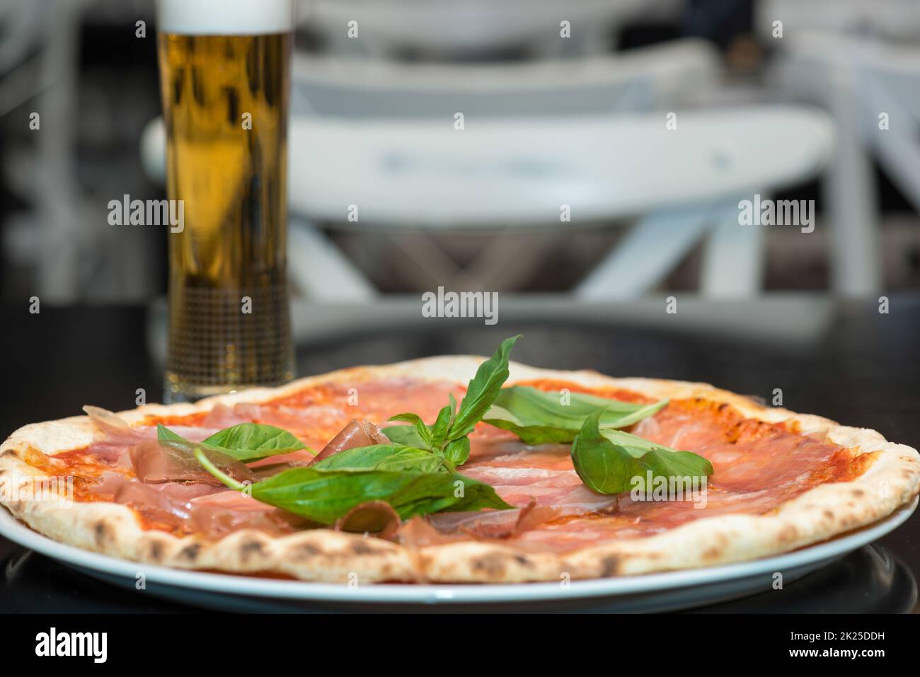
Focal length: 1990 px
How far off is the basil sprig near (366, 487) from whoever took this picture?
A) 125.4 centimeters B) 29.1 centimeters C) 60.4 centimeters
C
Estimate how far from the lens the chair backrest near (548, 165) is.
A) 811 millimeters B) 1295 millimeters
B
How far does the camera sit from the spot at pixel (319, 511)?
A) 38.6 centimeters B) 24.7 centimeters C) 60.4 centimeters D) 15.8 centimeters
C
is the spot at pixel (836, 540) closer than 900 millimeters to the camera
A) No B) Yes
B
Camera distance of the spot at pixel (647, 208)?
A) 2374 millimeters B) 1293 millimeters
B
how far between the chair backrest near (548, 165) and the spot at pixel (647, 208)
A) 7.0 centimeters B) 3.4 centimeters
A
